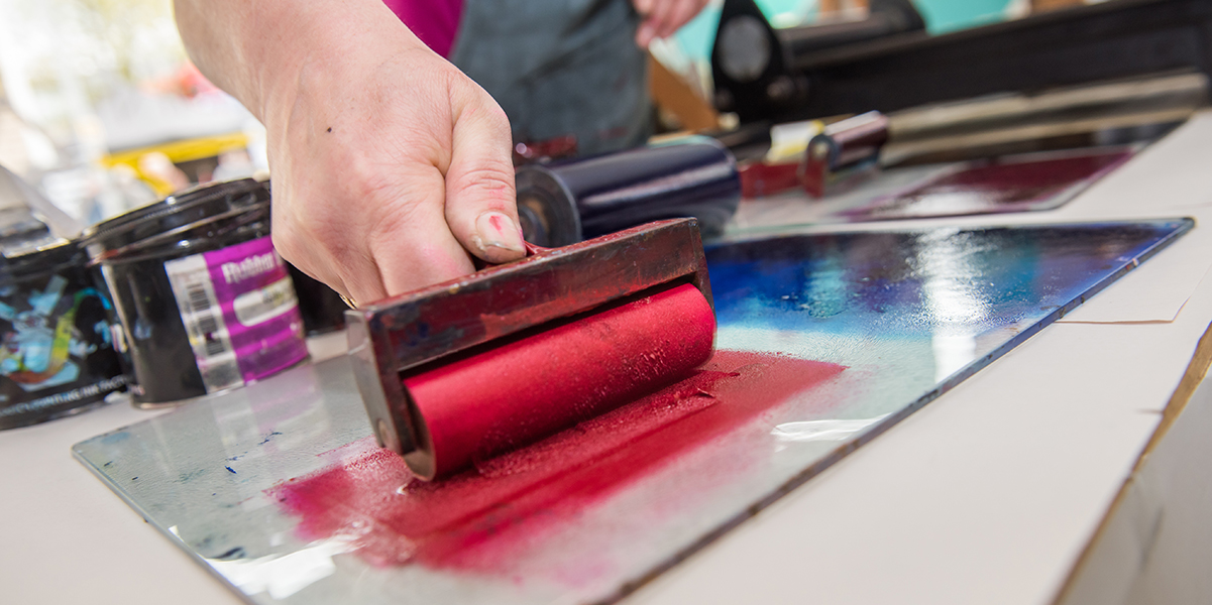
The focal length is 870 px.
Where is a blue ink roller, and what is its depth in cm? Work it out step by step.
Position in the image: (628, 190)
Edge pixels: (519, 207), (737, 175)
Size in pixels = √((737 - 519)² + (207 - 175)²) = 220 px
Actual size ≈ 11.6 cm
Depth = focal length × actual size / size in pixels = 870 × 11.6 / 220 = 45.9 cm
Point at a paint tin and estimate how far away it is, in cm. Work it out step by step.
Position in the image: (199, 292)
Edge pixels: (175, 196), (223, 389)
Size in pixels = √((223 - 175)² + (389 - 196)²) = 199 px
Actual size ≈ 8.5 cm
Depth = focal length × actual size / size in pixels = 870 × 8.5 / 199 = 37.2 cm
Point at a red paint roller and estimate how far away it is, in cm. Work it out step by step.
Position in the image: (534, 346)
Edge pixels: (366, 404), (707, 284)
Size in pixels = √((707 - 366)² + (404 - 284)²) = 361 px
Actual size ≈ 10.3 cm
Depth = focal length × actual size / size in pixels = 870 × 10.3 / 361 = 24.8 cm
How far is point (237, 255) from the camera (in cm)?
37.3
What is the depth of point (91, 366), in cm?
38.8
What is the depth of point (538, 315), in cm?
25.3
